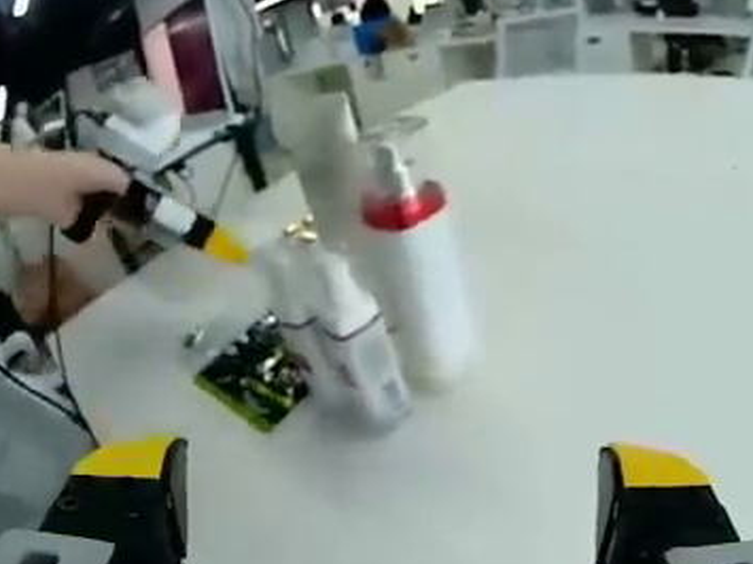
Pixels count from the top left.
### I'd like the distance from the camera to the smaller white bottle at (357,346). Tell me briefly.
Around 21.8 cm.

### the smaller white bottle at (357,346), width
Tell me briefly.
Best guess: 3.4 cm.

